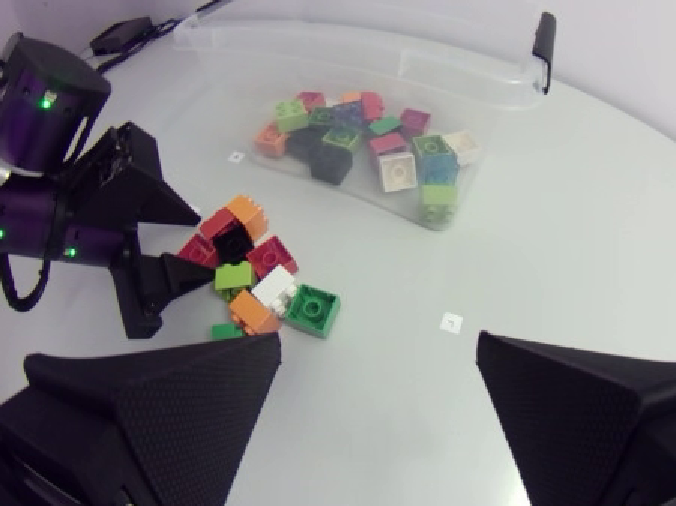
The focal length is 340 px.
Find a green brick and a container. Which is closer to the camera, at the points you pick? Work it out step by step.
Green brick: at (311, 314), depth ≈ 24.6 cm
Container: at (451, 60), depth ≈ 14.9 cm
Comparison: 14.9 < 24.6
Closer to the camera: container
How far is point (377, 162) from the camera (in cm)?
26.1
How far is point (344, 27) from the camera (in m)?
0.316
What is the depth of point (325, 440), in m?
0.222
